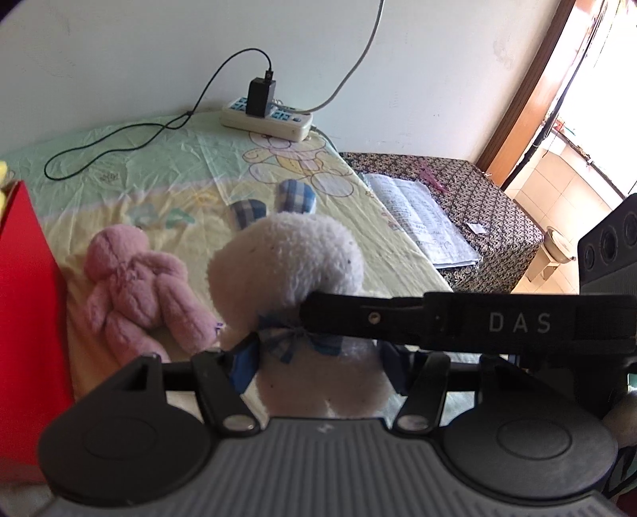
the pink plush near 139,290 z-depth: 0.197 m
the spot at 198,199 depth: 0.341 m
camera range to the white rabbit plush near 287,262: 0.117 m
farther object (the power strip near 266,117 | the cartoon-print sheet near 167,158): The power strip
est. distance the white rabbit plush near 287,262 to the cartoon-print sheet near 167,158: 0.381 m
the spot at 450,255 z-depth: 0.596 m
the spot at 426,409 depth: 0.065 m
